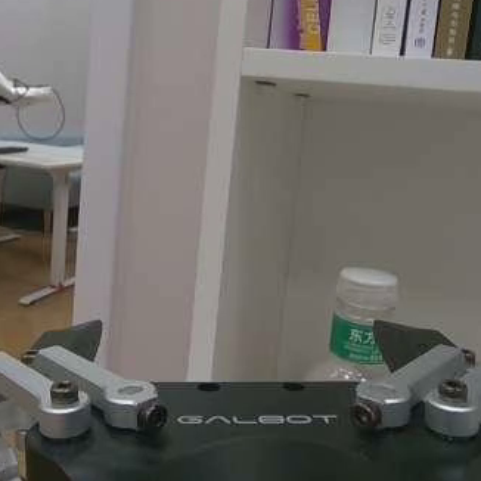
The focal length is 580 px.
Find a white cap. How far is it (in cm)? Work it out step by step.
Pixel: (362, 286)
Edge pixels: (337, 287), (397, 287)
Size in pixels = 397 − 337 = 60 px
Real size ≈ 4.0 cm
Distance = focal length × real size ÷ size in pixels = 580 × 4.0 ÷ 60 = 38.7 cm
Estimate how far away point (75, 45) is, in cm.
534.7
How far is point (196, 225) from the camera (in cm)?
66.5
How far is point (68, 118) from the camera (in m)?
5.285
